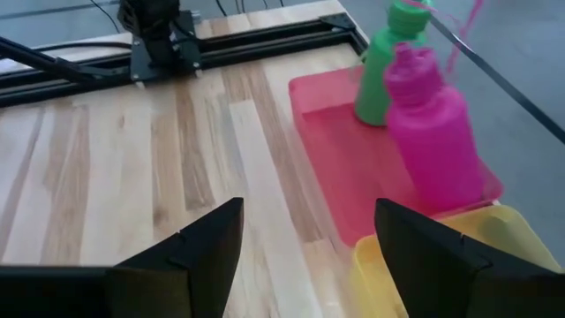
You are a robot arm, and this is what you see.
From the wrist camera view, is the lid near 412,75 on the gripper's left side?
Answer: No.
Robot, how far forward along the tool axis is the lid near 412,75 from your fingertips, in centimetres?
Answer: Close to 18.5 cm.
